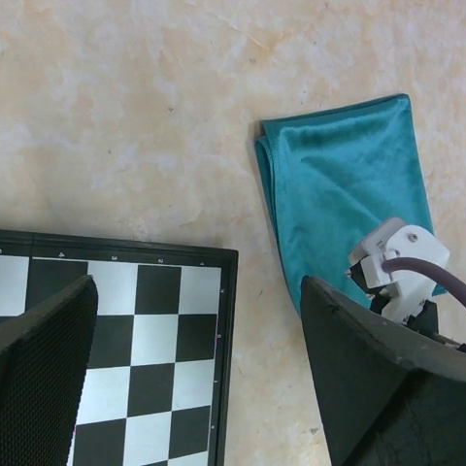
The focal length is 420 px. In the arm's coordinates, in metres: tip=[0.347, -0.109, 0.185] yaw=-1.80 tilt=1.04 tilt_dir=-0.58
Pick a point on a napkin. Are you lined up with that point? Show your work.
Napkin: pixel (344, 189)
Going straight down, the gripper lands at: (76, 276)
Error right in the image ≈ 0.275 m
Error up in the image ≈ 0.086 m
Image right, in the arm's axes = (cos(yaw), sin(yaw)) = (cos(-1.80), sin(-1.80)) = (-0.227, -0.974)
Image up, in the arm's axes = (-sin(yaw), cos(yaw)) = (0.974, -0.227)
Move = error right × image right + error up × image up = 0.275 × (-0.227, -0.974) + 0.086 × (0.974, -0.227) = (0.021, -0.287) m
New position = tip + move = (0.347, -0.109) + (0.021, -0.287) = (0.368, -0.396) m
Distance to move = √(0.021² + (-0.287)²) = 0.288 m
Lined up (within 0.02 m)? 0.288 ≥ 0.02, so no
